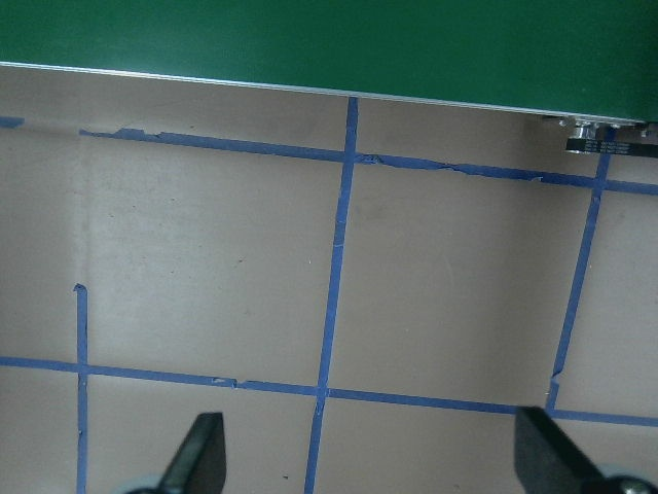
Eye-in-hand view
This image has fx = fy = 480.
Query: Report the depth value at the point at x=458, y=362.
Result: The depth is 49.0 centimetres.
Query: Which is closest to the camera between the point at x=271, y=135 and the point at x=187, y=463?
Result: Going with the point at x=187, y=463.
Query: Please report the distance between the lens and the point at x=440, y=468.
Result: Looks like 51.5 centimetres.
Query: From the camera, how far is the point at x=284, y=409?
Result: I'd say 50.1 centimetres.
